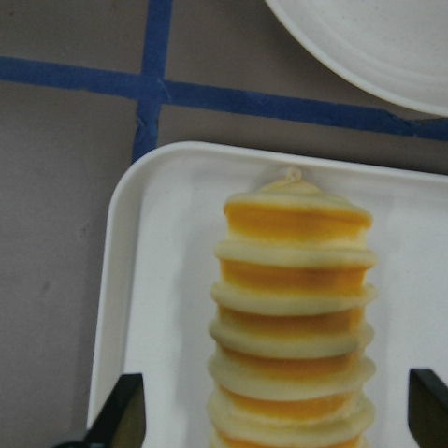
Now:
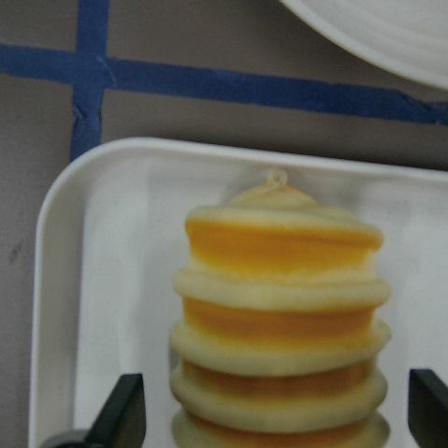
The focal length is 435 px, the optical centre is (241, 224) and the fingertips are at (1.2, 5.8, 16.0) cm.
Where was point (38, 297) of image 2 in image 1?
[107, 264]
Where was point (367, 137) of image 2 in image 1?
[361, 145]
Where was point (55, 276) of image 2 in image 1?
[119, 248]
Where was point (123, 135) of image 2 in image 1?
[177, 139]
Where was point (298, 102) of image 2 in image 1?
[309, 117]
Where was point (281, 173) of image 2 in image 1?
[296, 170]
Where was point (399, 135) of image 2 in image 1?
[386, 144]
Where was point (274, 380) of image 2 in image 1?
[291, 319]
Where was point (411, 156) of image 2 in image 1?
[395, 160]
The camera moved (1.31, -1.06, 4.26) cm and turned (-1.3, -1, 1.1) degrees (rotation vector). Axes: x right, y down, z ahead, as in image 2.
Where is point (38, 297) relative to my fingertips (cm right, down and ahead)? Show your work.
Same point in image 1: (107, 264)
Lens distortion: small
Corrected for the turn = (107, 264) rotated by (1.3, 1, -1.1) degrees = (116, 256)
Disparity in x = 116 - 38 = 78 px
Pixels from centre = 116 - 241 = -125 px
Depth = (focal length * move right - pixels from centre * move ahead) / disparity = (435 * 1.31 - (-125) * 4.26) / 78 = (569.85 - (-532.5)) / 78 = 1102.35 / 78 = 14.1 cm
Right of the camera = (x - centre x) * depth / focal length = (38 - 241) * 14.1 / 435 = -6.6 cm
Down from the camera = (y - centre y) * depth / focal length = (297 - 224) * 14.1 / 435 = 2.4 cm
Offset = (right, down, depth) - fingertips = (-6.6, 2.4, 14.1) - (1.2, 5.8, 16.0) = (-7.8, -3.4, -1.9) cm
Is that point where the fingertips would close? no
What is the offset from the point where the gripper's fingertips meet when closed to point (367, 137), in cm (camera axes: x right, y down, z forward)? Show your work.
Same point in image 1: (361, 145)
Lens distortion: small
Corrected for the turn = (361, 145) rotated by (1.3, 1, -1.1) degrees = (368, 132)
Disparity in y = 132 - 137 = -5 px, too small to triangulate
Depth by eye ≈ 14.6 cm
Right of the camera = (x - centre x) * depth / focal length = (367 - 241) * 14.6 / 435 = 4.2 cm
Down from the camera = (y - centre y) * depth / focal length = (137 - 224) * 14.6 / 435 = -2.9 cm
Offset = (right, down, depth) - fingertips = (4.2, -2.9, 14.6) - (1.2, 5.8, 16.0) = (3.0, -8.7, -1.4) cm
Is that point where the fingertips would close? no
